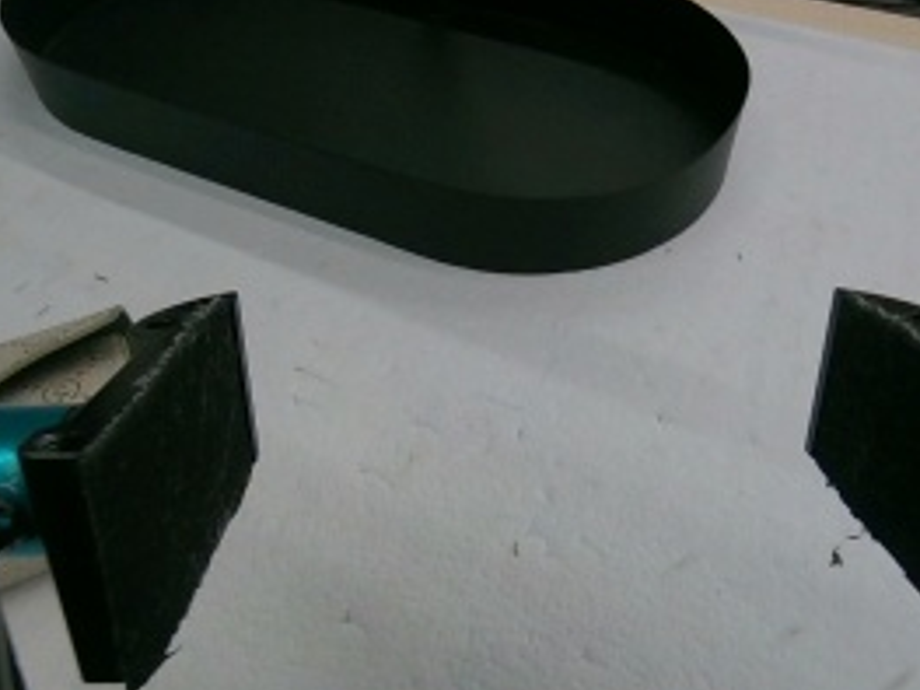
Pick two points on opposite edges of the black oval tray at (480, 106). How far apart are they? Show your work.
True size ≈ 25.2 cm
Edges: (54, 115), (739, 115)
Size in pixels = 739 - 54 = 685 px
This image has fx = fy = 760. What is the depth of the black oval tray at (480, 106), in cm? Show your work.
Distance from the camera = focal length * true size / size in pixels = 760 * 25.2 / 685 = 28.0 cm
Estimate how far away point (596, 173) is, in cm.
27.1
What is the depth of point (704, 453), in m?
0.196
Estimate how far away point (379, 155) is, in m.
0.279
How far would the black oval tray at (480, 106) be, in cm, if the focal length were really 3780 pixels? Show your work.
Distance from the camera = focal length * true size / size in pixels = 3780 * 25.2 / 685 = 139.1 cm
